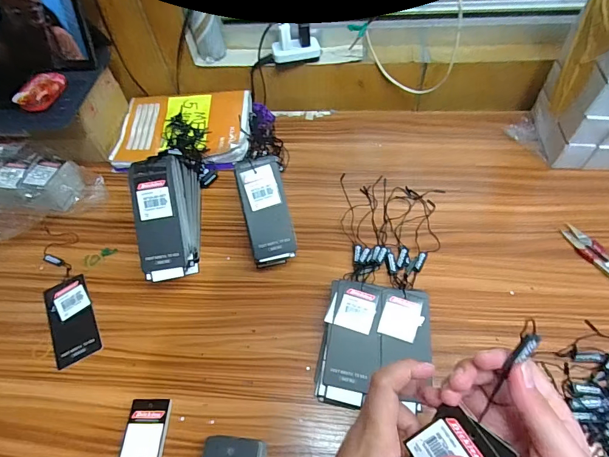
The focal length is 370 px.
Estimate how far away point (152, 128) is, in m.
0.579
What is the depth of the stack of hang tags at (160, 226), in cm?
45.0
